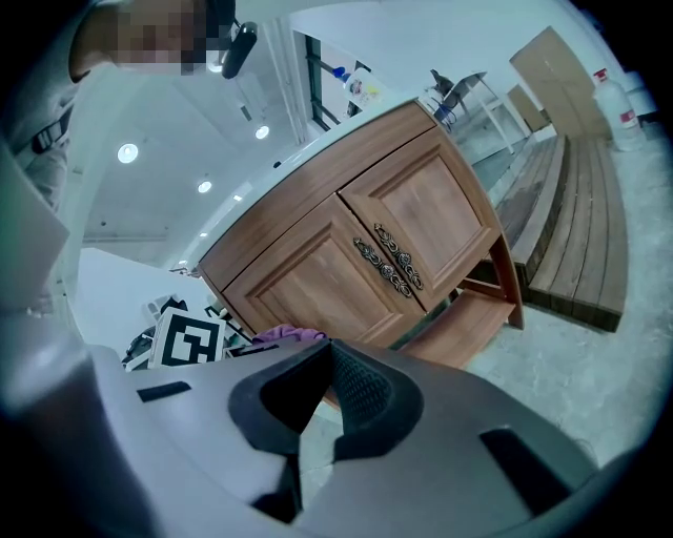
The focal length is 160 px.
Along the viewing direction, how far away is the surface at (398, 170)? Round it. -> about 24 cm
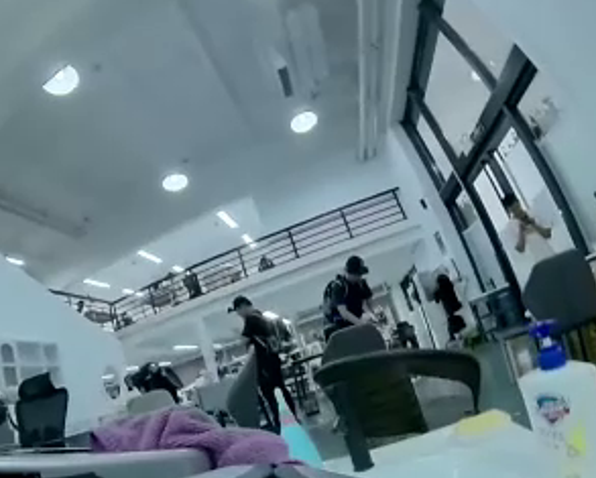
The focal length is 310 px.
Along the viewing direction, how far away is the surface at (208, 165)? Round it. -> about 577 cm
